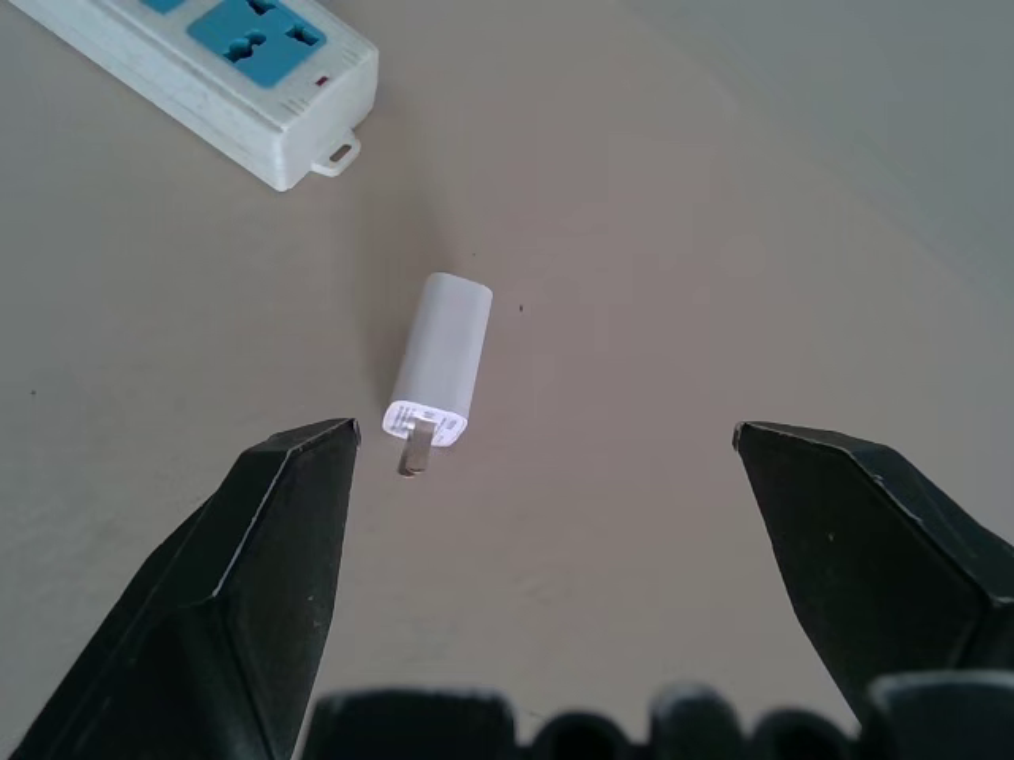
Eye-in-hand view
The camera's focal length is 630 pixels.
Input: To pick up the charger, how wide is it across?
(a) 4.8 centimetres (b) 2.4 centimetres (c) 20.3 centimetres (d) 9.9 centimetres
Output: b
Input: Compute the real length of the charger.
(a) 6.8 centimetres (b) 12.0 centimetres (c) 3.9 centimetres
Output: a
